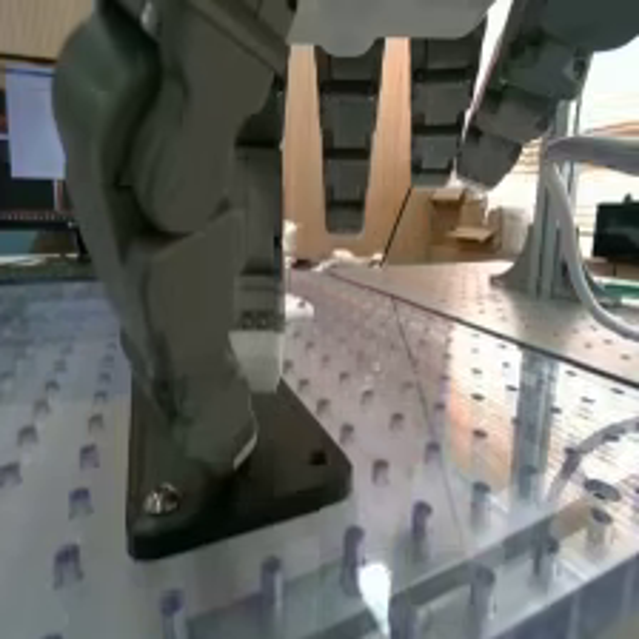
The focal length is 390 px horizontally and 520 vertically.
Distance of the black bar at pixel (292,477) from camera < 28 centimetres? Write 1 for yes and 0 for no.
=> 1
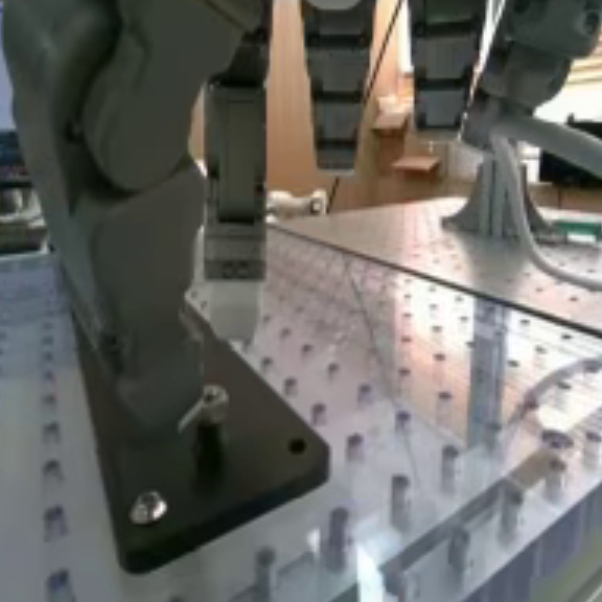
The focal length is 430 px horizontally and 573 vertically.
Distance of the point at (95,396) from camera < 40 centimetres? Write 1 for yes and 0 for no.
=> 1
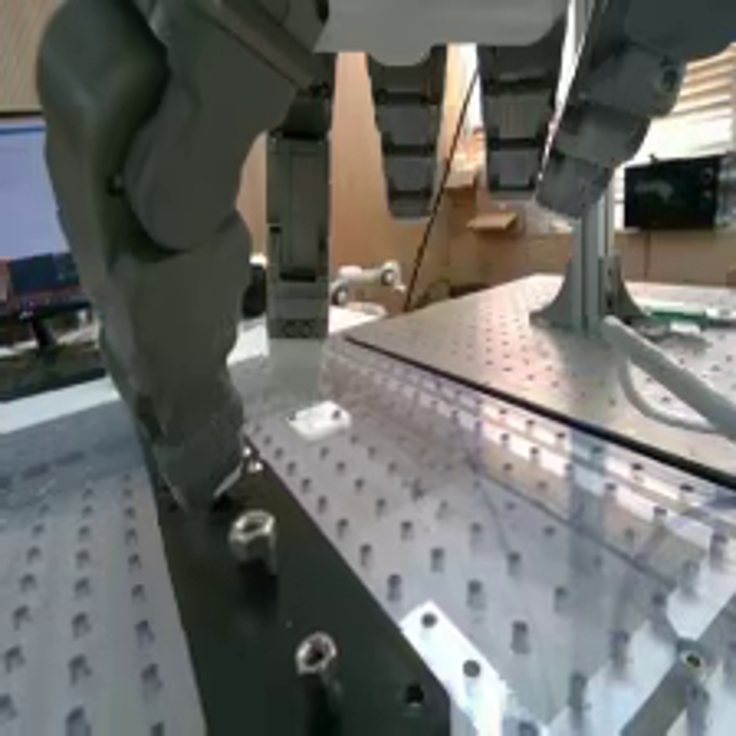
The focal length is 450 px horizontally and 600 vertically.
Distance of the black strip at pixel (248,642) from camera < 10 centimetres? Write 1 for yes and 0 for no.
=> 0
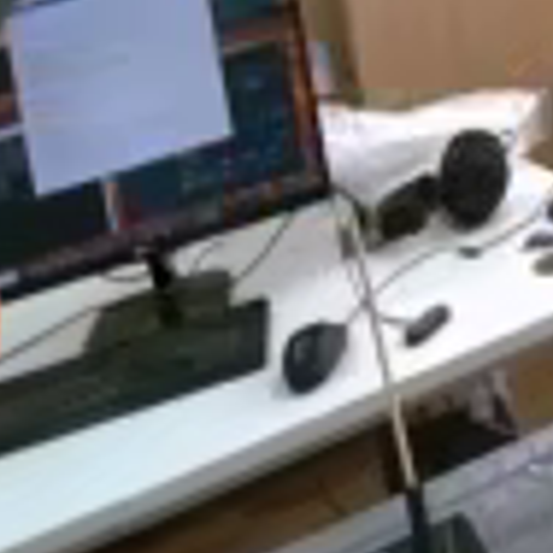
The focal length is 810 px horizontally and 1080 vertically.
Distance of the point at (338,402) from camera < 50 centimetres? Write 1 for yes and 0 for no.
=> 0
